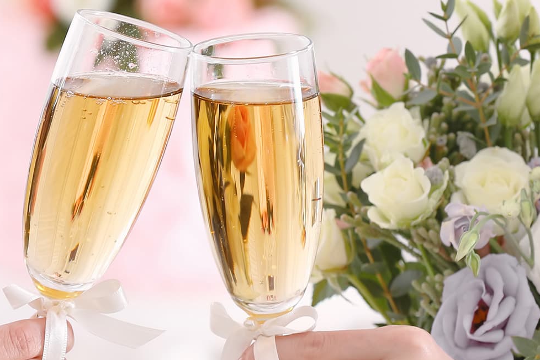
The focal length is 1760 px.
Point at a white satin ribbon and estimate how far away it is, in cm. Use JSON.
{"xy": [83, 316], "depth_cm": 72.7}
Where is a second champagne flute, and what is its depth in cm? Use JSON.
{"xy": [263, 252], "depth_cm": 70.0}
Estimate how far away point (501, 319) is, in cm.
74.1
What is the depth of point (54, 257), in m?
0.706
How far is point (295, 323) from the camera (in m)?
0.716
